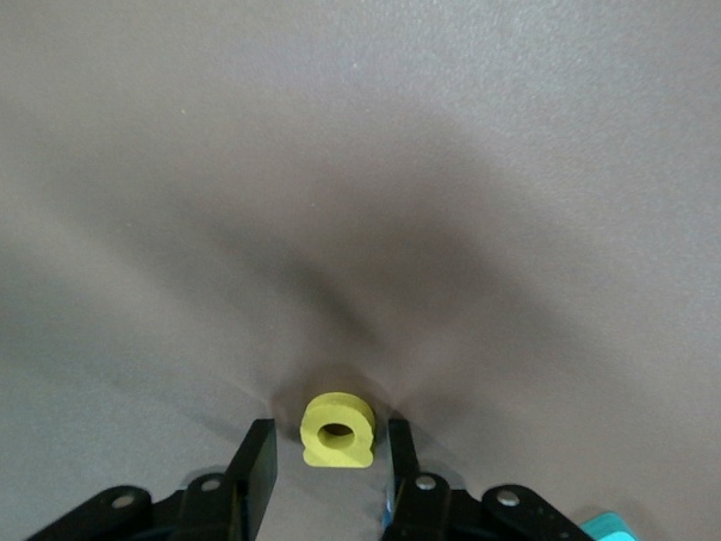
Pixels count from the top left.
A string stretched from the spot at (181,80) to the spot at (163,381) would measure 10 cm.
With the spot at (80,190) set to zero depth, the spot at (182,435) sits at 3 cm.
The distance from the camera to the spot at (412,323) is 14 cm.
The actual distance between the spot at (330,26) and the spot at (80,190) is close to 9 cm.
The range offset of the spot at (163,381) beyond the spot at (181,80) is 3 cm.
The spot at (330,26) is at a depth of 12 cm.
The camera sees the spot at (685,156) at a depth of 12 cm.
